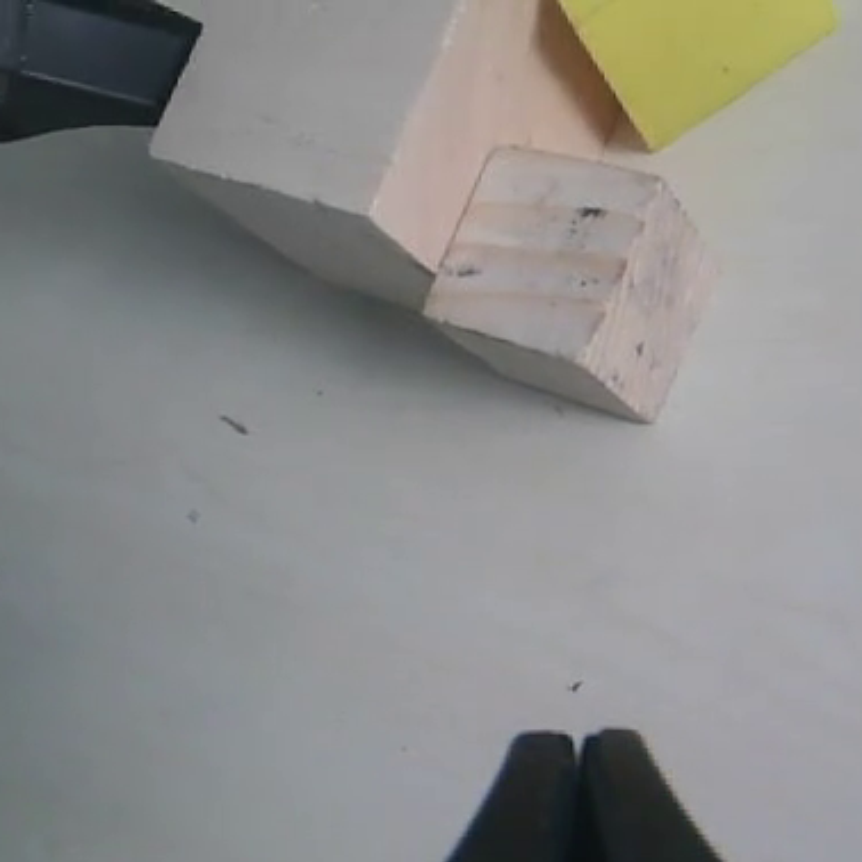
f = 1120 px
Aiming the tool tip at the yellow cube @ (x=676, y=58) without moving forward requires 0.031 metres to the right and 0.080 metres up.
The gripper's remaining advance to be level with the yellow cube @ (x=676, y=58) is 0.224 metres.
Counting only the direction the gripper points, the small cube @ (x=575, y=279) is ahead of the jaw tips by 0.170 metres.
